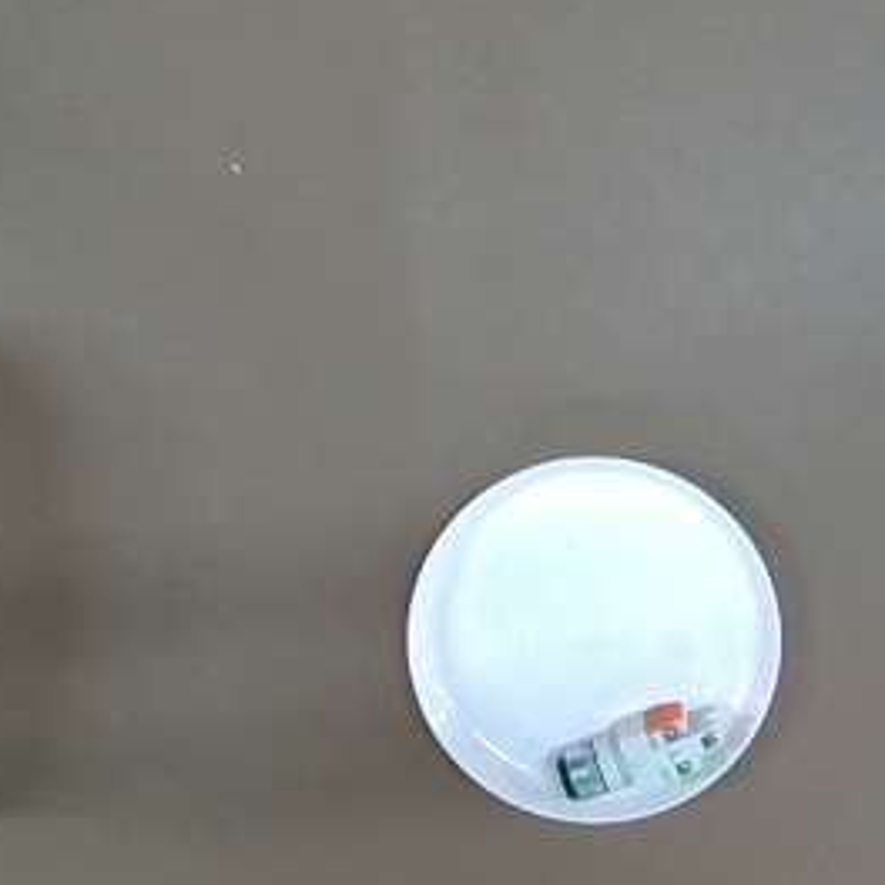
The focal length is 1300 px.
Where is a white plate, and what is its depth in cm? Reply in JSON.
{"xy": [588, 591], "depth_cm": 65.3}
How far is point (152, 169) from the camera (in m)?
0.635
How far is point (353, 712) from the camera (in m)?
0.668
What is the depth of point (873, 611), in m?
0.655
